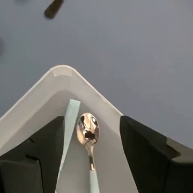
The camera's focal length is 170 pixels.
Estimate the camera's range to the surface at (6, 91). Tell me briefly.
22.2cm or so.
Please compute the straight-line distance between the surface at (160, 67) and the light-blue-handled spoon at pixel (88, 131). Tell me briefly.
Straight line: 14.3cm.
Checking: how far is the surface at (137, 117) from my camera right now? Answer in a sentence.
Its depth is about 24.5cm.
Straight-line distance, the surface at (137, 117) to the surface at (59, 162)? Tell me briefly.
Best guess: 17.0cm.
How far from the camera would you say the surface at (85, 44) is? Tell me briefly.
25.4cm, roughly.
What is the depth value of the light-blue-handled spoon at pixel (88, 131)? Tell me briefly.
About 21.7cm.
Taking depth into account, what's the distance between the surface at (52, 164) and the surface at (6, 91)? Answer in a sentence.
I'd say 18.6cm.
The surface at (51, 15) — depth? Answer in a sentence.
The camera is 25.6cm from the surface at (51, 15).
